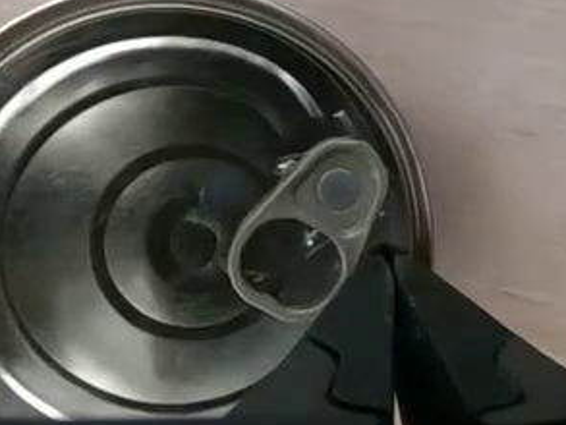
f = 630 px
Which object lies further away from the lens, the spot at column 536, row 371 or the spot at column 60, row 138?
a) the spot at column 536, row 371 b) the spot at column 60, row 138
b)

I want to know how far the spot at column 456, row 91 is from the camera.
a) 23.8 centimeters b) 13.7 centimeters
b)

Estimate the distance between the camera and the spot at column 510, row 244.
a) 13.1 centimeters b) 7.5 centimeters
a)

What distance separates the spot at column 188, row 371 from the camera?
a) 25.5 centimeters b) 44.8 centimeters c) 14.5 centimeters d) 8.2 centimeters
c)

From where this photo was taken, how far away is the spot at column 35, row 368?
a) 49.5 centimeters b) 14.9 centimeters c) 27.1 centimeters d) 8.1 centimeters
b)

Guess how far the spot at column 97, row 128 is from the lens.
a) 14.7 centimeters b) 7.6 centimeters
a)

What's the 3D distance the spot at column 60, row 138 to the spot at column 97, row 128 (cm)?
0.9 centimeters

